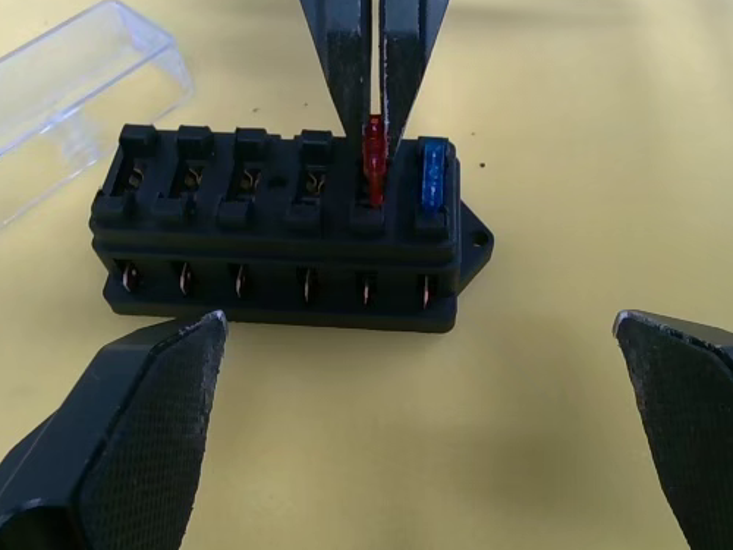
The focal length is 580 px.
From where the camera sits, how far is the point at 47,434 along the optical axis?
0.06 metres

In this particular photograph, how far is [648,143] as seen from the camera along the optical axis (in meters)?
0.18

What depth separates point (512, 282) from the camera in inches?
6.02

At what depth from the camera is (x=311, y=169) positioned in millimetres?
141

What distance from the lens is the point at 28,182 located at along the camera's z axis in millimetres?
172

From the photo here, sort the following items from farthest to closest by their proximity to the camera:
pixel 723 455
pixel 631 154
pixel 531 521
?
1. pixel 631 154
2. pixel 531 521
3. pixel 723 455

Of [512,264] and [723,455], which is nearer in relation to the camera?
[723,455]

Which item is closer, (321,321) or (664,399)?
(664,399)

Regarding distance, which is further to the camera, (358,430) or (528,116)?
(528,116)

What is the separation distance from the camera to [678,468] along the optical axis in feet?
0.27

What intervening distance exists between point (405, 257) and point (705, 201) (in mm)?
98

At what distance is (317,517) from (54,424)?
73 millimetres

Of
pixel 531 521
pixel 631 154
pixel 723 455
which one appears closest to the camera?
pixel 723 455

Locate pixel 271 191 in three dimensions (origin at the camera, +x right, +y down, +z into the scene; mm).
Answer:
(-23, -20, 139)

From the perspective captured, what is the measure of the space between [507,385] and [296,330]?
5.4 cm

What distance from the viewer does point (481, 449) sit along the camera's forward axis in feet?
0.42

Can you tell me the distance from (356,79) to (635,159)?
100 mm

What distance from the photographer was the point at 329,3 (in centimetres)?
11.4

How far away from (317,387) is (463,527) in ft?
0.15

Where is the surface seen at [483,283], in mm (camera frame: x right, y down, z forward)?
(31, 2, 153)

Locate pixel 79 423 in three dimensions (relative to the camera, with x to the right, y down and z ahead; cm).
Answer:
(-3.1, 1.6, 6.2)

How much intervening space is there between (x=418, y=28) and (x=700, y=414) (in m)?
0.09

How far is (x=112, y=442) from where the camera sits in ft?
0.20
